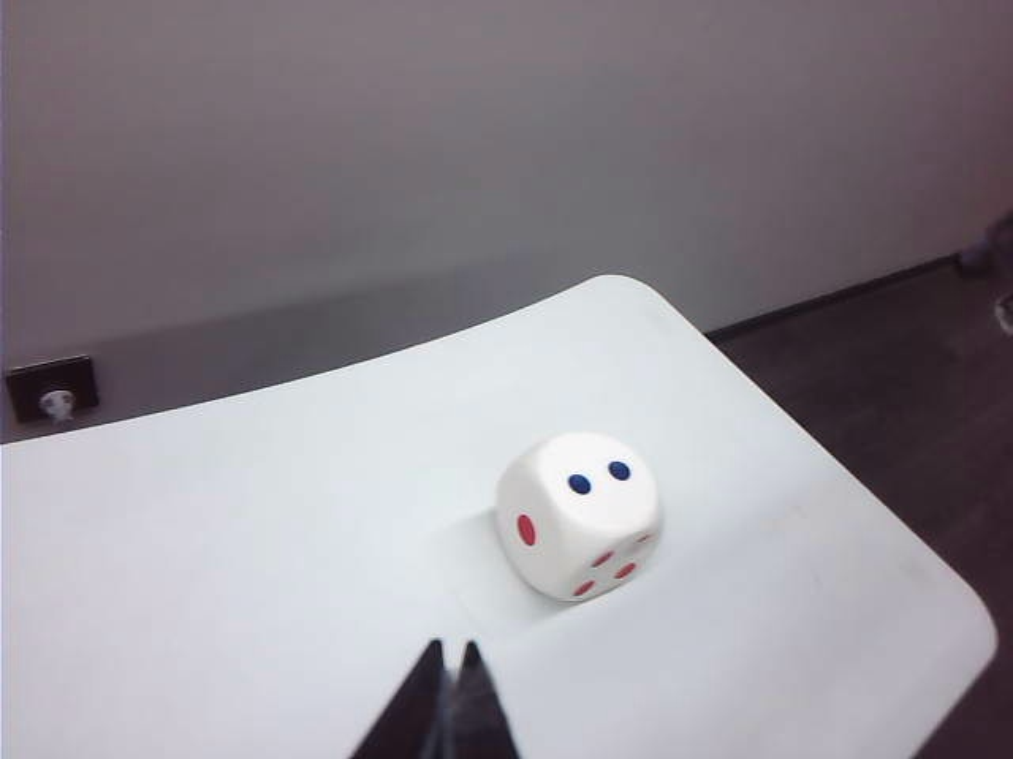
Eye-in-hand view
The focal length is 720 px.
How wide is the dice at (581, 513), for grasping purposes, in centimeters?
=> 10.8 cm
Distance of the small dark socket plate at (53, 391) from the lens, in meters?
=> 0.865 m
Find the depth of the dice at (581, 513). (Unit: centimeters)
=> 42.2 cm
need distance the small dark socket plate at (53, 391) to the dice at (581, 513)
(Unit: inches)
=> 29.3 in
